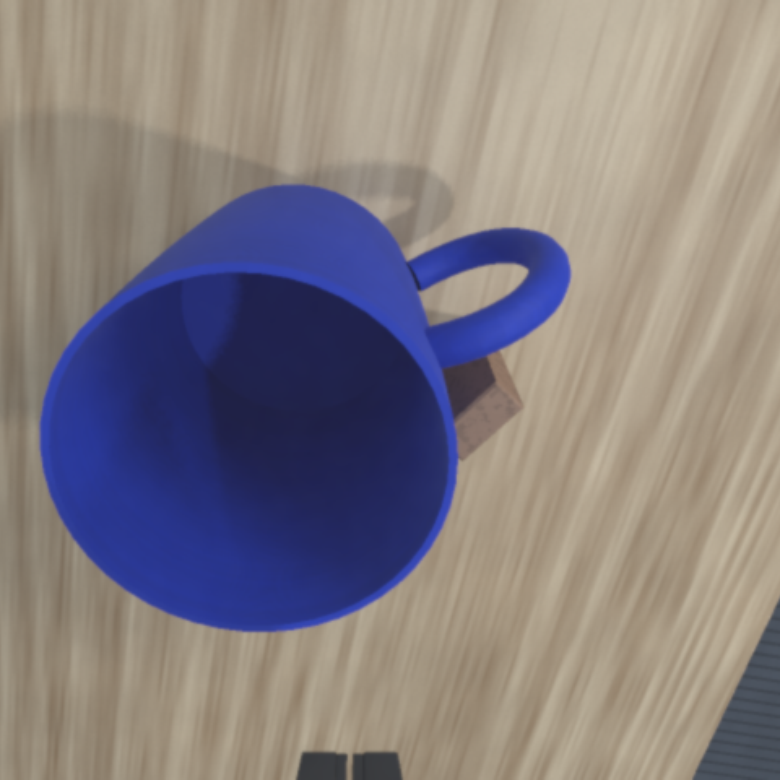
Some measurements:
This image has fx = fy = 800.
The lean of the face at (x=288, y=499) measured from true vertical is 2 degrees.
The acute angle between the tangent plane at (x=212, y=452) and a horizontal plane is 88 degrees.
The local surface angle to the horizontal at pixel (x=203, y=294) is 0 degrees.
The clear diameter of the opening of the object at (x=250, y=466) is 0.081 metres.
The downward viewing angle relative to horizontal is 67 degrees.
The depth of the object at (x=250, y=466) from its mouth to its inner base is 0.109 metres.
